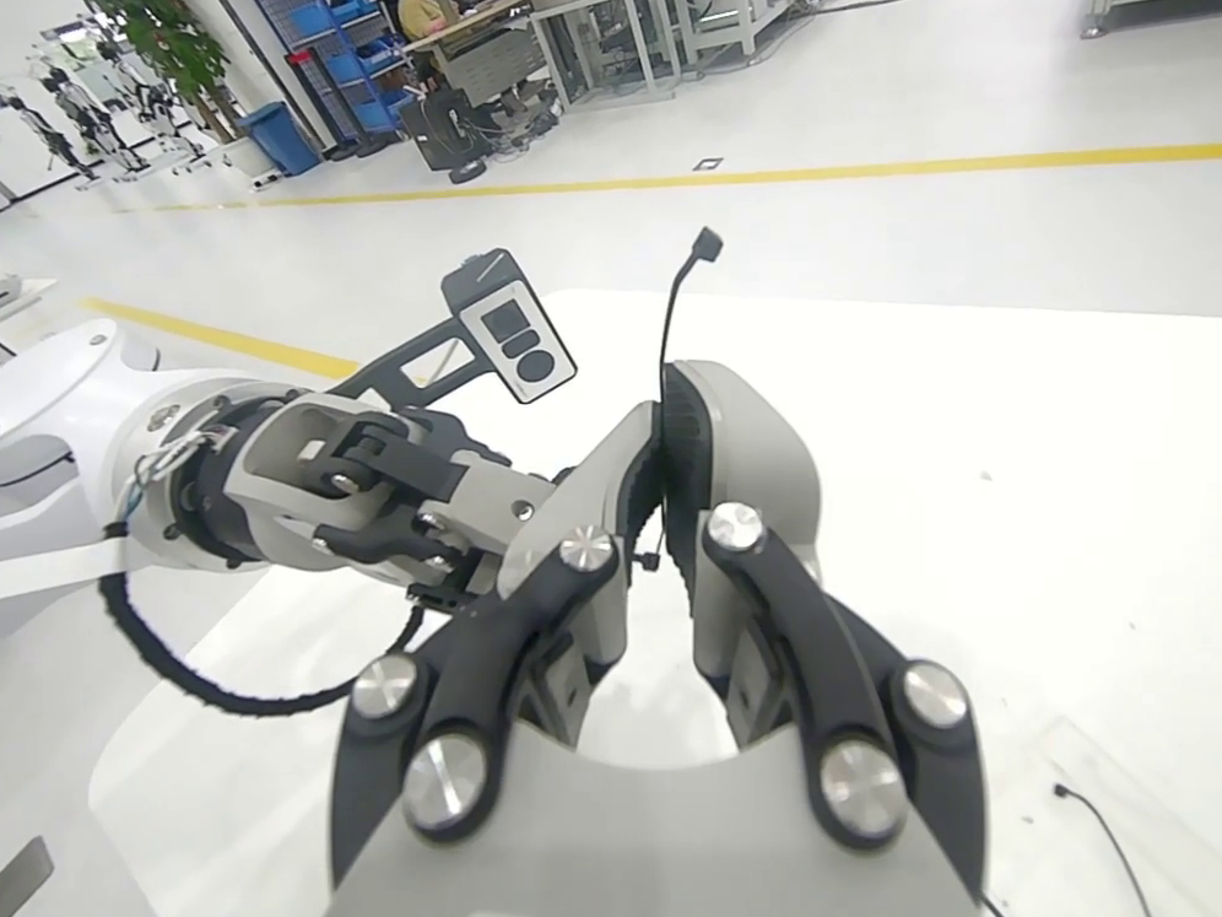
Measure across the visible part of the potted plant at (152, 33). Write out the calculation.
Real size ≈ 53.1 cm
Endpoints: (135, 51), (184, 2)
Size in the image = √((184 - 135)² + (51 - 2)²) = 69 px
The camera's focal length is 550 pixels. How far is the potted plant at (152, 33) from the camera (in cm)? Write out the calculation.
Distance from the camera = focal length × real size / size in the image = 550 × 53.1 / 69 = 423.3 cm
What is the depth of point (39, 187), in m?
5.374
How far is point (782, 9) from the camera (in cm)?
364.6
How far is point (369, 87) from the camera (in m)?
4.253
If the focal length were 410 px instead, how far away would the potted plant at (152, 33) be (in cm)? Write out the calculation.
Distance from the camera = focal length × real size / size in the image = 410 × 53.1 / 69 = 315.5 cm
